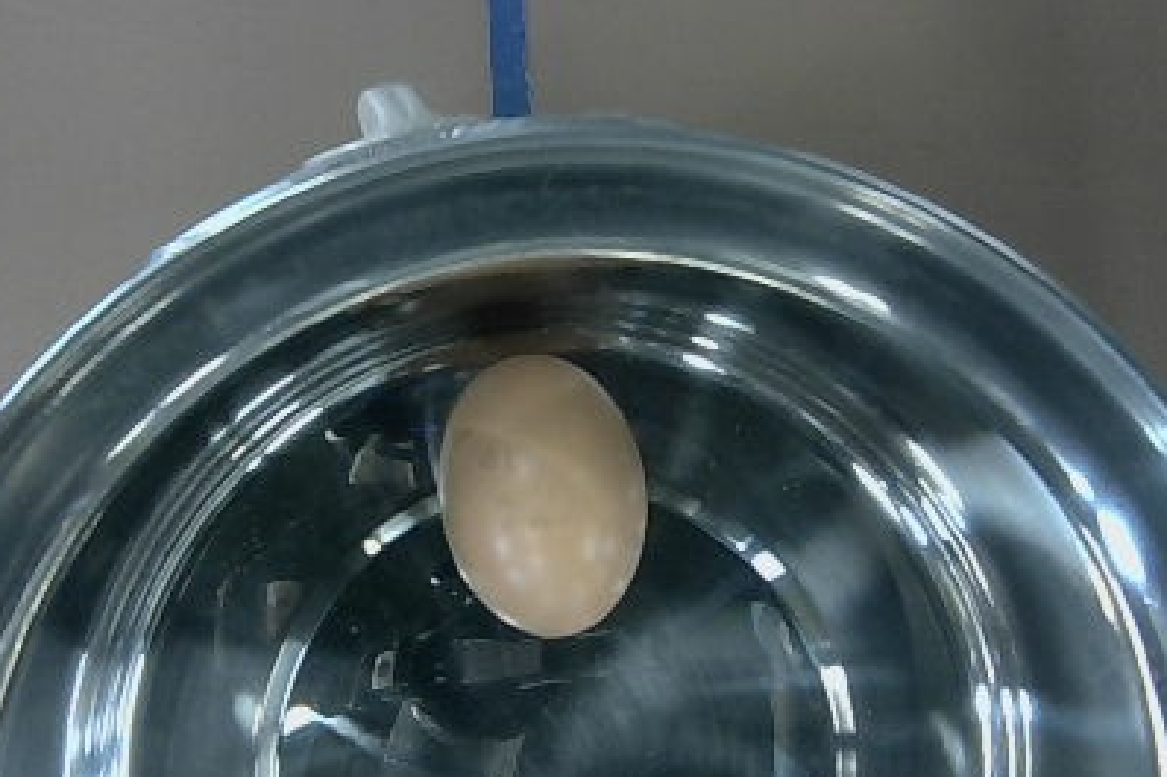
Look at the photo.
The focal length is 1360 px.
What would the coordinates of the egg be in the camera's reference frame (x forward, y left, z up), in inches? (10.8, -0.1, -0.3)
